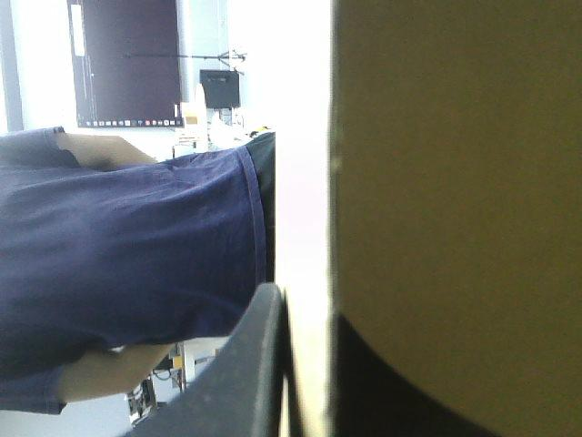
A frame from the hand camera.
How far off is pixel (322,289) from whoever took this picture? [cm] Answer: around 9 cm
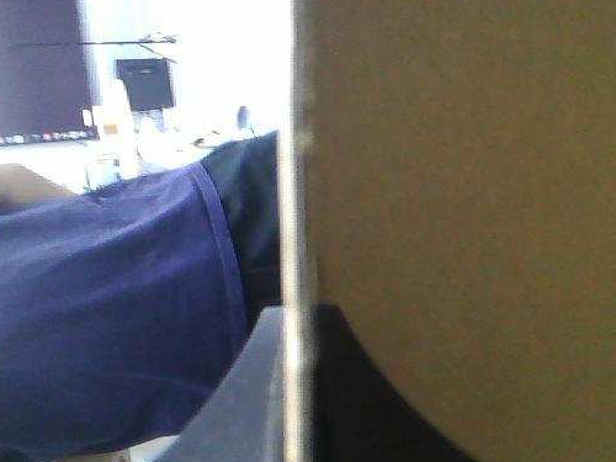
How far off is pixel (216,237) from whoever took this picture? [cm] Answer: around 83 cm
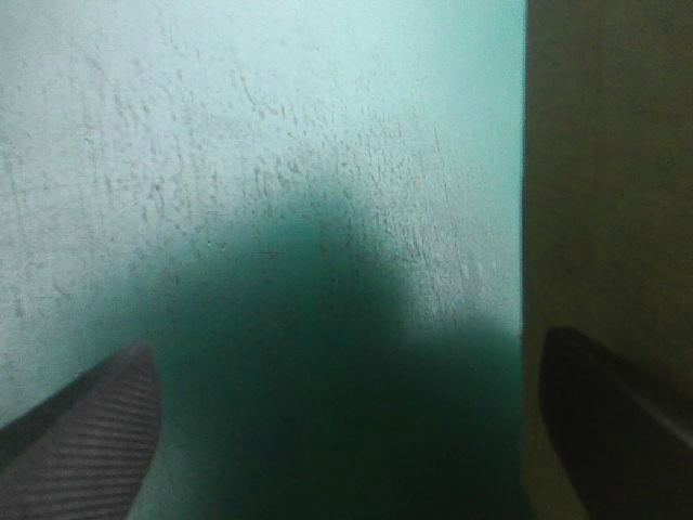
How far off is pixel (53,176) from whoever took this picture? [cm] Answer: around 30 cm
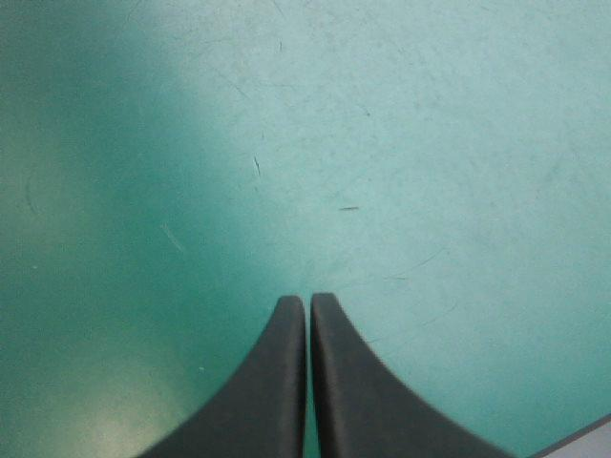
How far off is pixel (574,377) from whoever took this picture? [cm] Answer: around 20 cm
